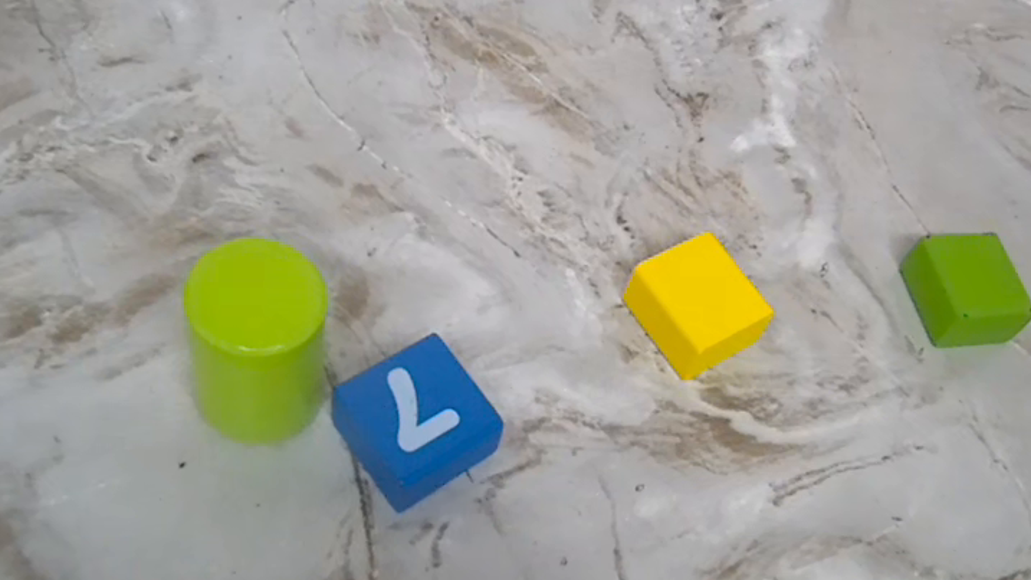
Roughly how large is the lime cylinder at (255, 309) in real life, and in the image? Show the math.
Actual span ≈ 4.4 cm
Endpoints: (255, 238), (255, 442)
Apparent span = 442 − 238 = 204 px
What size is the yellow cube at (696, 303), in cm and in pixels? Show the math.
Actual span ≈ 3.4 cm
Endpoints: (658, 254), (734, 353)
Apparent span = √((734 − 658)² + (353 − 254)²) = 125 px
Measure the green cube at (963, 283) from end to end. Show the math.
Actual span ≈ 3.5 cm
Endpoints: (941, 234), (990, 343)
Apparent span = √((990 − 941)² + (343 − 234)²) = 120 px
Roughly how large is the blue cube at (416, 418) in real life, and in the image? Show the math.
Actual span ≈ 3.2 cm
Endpoints: (356, 458), (472, 382)
Apparent span = √((472 − 356)² + (458 − 382)²) = 139 px
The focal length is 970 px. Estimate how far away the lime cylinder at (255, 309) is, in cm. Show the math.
Depth = focal length × actual span ÷ apparent span = 970 × 4.4 ÷ 204 = 20.9 cm
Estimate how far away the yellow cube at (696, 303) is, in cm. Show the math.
Depth = focal length × actual span ÷ apparent span = 970 × 3.4 ÷ 125 = 26.4 cm
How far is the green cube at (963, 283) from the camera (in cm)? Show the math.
Depth = focal length × actual span ÷ apparent span = 970 × 3.5 ÷ 120 = 28.3 cm
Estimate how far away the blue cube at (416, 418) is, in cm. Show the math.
Depth = focal length × actual span ÷ apparent span = 970 × 3.2 ÷ 139 = 22.3 cm
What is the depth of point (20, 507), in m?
0.214
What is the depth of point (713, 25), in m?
0.350
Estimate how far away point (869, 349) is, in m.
0.295
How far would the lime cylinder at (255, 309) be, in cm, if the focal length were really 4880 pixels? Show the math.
Depth = focal length × actual span ÷ apparent span = 4880 × 4.4 ÷ 204 = 105.3 cm
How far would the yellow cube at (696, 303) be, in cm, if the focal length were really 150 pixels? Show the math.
Depth = focal length × actual span ÷ apparent span = 150 × 3.4 ÷ 125 = 4.1 cm
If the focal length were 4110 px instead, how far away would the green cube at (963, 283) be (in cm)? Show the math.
Depth = focal length × actual span ÷ apparent span = 4110 × 3.5 ÷ 120 = 119.9 cm
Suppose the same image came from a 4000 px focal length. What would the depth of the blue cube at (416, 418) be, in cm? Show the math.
Depth = focal length × actual span ÷ apparent span = 4000 × 3.2 ÷ 139 = 92.1 cm
